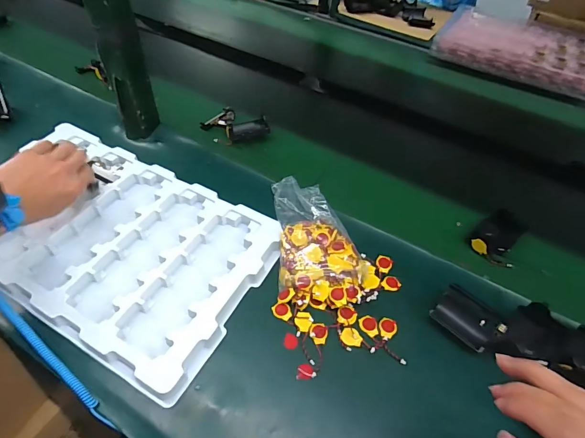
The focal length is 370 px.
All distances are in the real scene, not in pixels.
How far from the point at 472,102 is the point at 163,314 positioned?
111.7 centimetres

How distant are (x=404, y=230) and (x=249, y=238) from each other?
278 mm

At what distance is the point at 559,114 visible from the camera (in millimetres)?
946

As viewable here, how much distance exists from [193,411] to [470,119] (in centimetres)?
116.1

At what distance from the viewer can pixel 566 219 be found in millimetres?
1067

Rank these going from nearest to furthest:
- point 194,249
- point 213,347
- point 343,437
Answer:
point 343,437, point 213,347, point 194,249

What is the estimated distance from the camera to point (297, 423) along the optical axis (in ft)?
1.181

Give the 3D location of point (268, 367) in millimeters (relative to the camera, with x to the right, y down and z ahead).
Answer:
(-26, 161, 394)

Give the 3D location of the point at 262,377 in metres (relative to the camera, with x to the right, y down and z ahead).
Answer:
(-0.032, 0.168, 0.389)

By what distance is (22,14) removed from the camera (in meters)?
1.078

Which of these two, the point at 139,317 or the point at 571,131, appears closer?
the point at 139,317

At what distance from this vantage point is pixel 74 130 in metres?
0.589

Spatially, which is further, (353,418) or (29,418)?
(29,418)

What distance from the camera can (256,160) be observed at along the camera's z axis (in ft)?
1.922

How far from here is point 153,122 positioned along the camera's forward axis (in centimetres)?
59.8

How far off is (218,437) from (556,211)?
1147 millimetres

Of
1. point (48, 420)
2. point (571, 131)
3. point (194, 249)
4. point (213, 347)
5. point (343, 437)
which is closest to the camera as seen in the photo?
point (343, 437)

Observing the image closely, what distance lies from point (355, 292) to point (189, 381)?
20.3cm

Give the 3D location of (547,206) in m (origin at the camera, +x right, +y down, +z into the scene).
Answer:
(0.765, -0.038, 1.095)

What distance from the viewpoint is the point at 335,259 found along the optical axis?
17.49 inches

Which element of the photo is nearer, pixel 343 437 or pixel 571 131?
pixel 343 437

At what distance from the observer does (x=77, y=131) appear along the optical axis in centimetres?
59.0

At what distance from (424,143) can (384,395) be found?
110.3 centimetres
